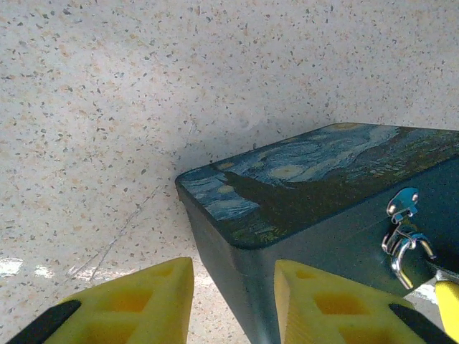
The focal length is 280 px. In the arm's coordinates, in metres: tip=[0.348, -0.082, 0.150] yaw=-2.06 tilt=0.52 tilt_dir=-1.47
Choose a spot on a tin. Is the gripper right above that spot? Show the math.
Tin: at (315, 179)
Going straight down, the gripper lands at: (158, 185)
Error right in the picture ~ 0.071 m
Error up in the picture ~ 0.017 m
Picture right, in the arm's axes = (cos(yaw), sin(yaw)) = (cos(-2.06), sin(-2.06)) = (-0.470, -0.883)
Picture up, in the arm's axes = (-sin(yaw), cos(yaw)) = (0.883, -0.470)
Move = error right * picture right + error up * picture up = 0.071 * (-0.470, -0.883) + 0.017 * (0.883, -0.470) = (-0.018, -0.071) m
New position = tip + move = (0.348, -0.082) + (-0.018, -0.071) = (0.330, -0.153) m
Distance to move = sqrt((-0.018)**2 + (-0.071)**2) = 0.073 m
Lined up (within 0.02 m)? 0.073 >= 0.02, so no
